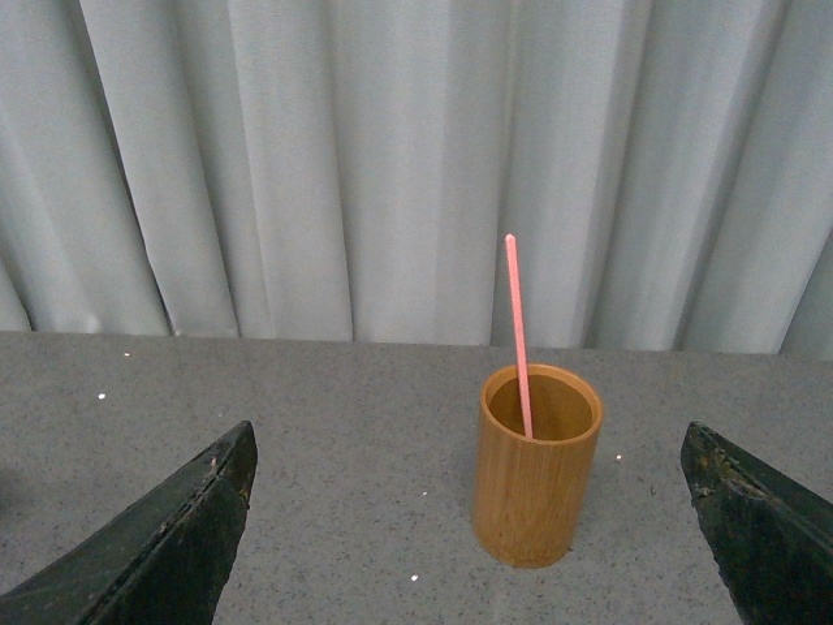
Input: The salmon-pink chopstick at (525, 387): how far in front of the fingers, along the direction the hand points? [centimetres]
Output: Still 21.8 cm.
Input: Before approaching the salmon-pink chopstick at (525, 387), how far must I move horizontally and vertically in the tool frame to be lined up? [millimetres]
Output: Move 68 mm to the right and 156 mm down.
